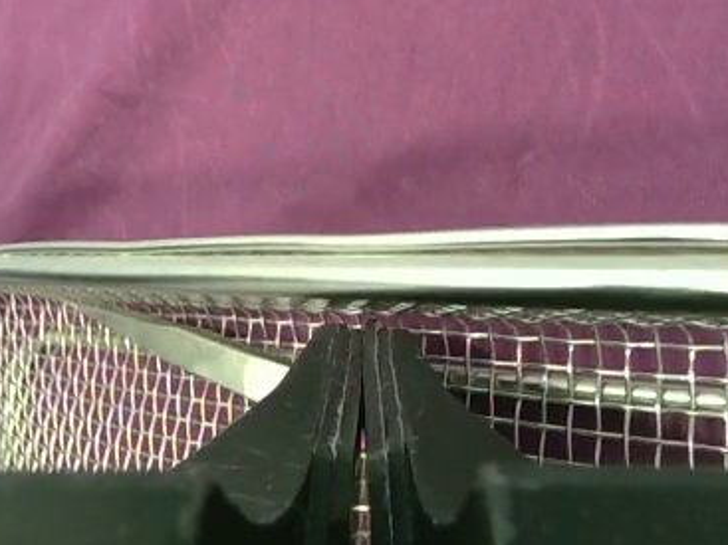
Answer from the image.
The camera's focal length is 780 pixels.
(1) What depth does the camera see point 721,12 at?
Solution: about 0.119 metres
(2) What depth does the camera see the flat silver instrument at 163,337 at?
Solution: about 0.198 metres
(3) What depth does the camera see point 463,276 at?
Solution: about 0.079 metres
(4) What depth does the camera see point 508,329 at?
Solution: about 0.146 metres
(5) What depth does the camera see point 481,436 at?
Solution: about 0.091 metres
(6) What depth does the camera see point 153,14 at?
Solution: about 0.221 metres
